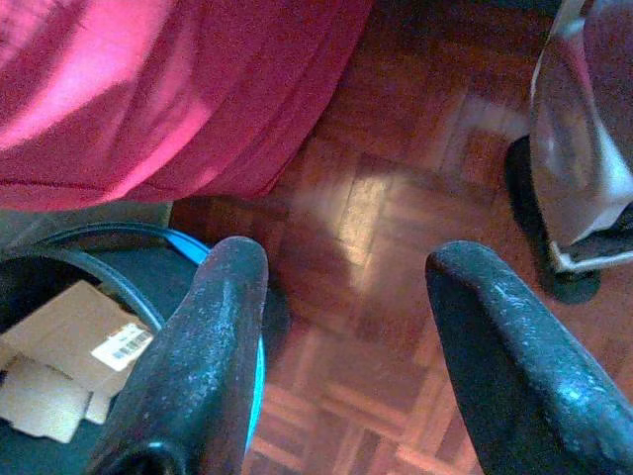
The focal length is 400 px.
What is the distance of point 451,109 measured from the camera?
0.495m

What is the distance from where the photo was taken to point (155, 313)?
12.82 inches

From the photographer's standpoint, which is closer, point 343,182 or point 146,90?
point 146,90

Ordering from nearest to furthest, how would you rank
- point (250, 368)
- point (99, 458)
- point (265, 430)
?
point (99, 458), point (250, 368), point (265, 430)

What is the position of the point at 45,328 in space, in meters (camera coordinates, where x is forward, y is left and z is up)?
(0.444, 0.307, -0.103)

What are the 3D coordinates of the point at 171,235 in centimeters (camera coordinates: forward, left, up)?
(43.9, 16.3, 0.1)

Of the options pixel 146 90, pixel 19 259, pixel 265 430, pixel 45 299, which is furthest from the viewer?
pixel 265 430

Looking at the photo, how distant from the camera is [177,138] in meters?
0.317

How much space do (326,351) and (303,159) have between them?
0.922ft

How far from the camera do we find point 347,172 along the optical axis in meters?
0.545

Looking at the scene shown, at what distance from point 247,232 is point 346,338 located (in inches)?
8.42

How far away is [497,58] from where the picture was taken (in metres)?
0.471

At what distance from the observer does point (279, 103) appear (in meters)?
0.410

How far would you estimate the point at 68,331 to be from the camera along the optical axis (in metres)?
0.458

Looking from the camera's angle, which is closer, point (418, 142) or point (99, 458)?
point (99, 458)

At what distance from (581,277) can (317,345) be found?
0.355 metres

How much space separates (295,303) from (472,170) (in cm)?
30.6

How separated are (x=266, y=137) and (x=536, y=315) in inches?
15.68

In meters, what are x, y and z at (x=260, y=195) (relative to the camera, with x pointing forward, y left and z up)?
(0.564, 0.083, 0.057)

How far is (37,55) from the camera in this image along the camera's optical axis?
0.198 metres

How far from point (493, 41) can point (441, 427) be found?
50.9 cm

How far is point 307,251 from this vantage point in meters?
0.580

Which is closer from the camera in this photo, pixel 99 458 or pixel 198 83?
pixel 99 458
